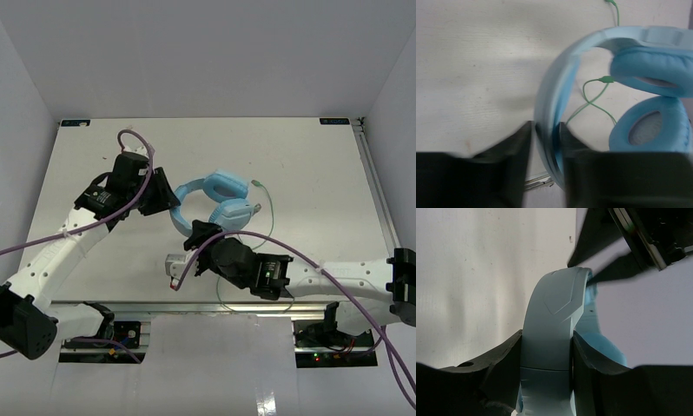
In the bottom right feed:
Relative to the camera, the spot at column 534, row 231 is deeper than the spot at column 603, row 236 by 29.1cm.
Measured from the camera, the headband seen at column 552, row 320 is 12.1cm away.
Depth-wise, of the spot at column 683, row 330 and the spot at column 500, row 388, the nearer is the spot at column 500, row 388.
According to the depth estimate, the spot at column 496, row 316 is 34.9cm from the camera.
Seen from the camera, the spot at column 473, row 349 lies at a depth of 30.5cm.
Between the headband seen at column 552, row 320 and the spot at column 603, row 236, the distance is 9.6cm.
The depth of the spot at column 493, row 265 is 33.2cm.
